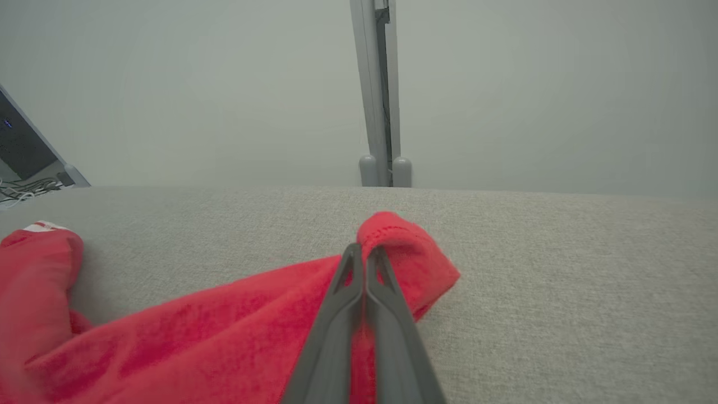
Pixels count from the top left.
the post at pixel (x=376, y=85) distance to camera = 50.9 cm
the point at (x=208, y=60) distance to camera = 54.1 cm
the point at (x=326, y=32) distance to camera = 46.5 cm
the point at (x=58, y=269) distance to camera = 19.9 cm
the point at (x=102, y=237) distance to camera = 27.4 cm
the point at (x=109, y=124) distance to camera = 71.2 cm
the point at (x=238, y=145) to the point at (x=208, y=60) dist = 18.1 cm
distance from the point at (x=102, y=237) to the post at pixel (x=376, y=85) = 46.3 cm
